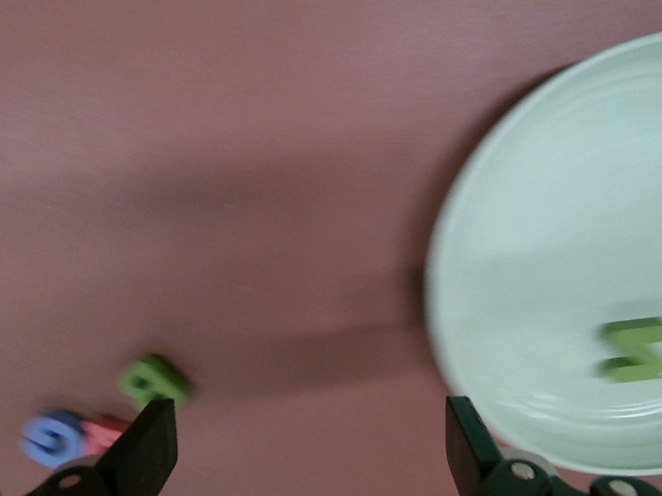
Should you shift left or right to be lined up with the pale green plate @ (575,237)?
right
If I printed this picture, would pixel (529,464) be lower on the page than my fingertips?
yes
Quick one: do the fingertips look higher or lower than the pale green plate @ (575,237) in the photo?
lower
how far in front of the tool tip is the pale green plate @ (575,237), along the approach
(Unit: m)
0.053
